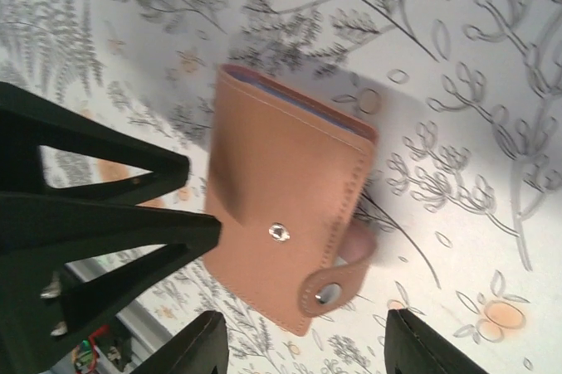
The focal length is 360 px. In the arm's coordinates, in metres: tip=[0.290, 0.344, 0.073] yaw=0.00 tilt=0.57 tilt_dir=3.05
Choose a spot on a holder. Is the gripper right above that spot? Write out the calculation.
Holder: at (282, 191)
Spot straight below the gripper: (396, 234)
Offset right in the picture ~ -0.039 m
Offset up in the picture ~ 0.019 m
Picture right, in the arm's axes = (cos(yaw), sin(yaw)) = (cos(0.00), sin(0.00)) = (1.000, 0.000)
Picture up, in the arm's axes = (-sin(yaw), cos(yaw)) = (0.000, 1.000)
Move = offset right * picture right + offset up * picture up = -0.039 * (1.000, 0.000) + 0.019 * (0.000, 1.000) = (-0.039, 0.019) m
Goal = tip + move = (0.290, 0.344) + (-0.039, 0.019) = (0.251, 0.363) m
Length of the move = sqrt((-0.039)**2 + 0.019**2) = 0.043 m
Lined up (within 0.02 m)? 0.043 >= 0.02, so no
